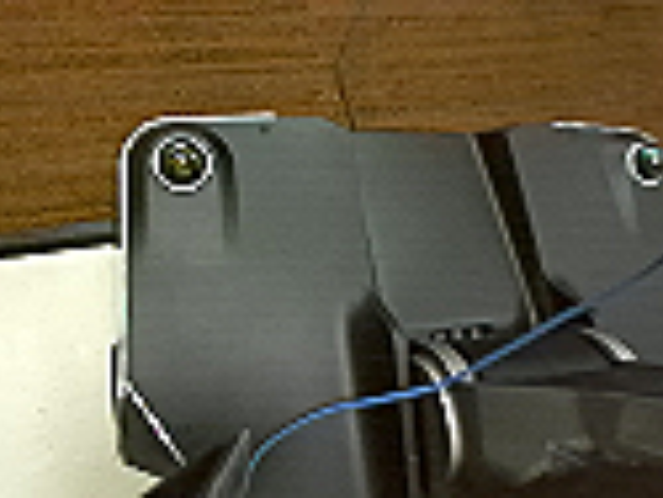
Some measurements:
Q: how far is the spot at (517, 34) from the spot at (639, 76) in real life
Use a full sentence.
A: Going straight from the spot at (639, 76) to the spot at (517, 34) covers 29.0 cm.
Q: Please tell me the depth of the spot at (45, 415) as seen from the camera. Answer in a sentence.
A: The distance from the camera to the spot at (45, 415) comes out to 61.7 cm.
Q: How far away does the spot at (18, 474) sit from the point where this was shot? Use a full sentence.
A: Measured from the camera, the spot at (18, 474) is 59.8 cm away.
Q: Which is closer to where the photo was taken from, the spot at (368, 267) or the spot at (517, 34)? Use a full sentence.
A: When the spot at (368, 267) and the spot at (517, 34) are compared by distance to the camera, the closer is the spot at (368, 267).
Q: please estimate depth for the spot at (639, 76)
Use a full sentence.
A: The camera is separated from the spot at (639, 76) by 104.0 cm.
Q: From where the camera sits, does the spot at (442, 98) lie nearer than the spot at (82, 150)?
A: No
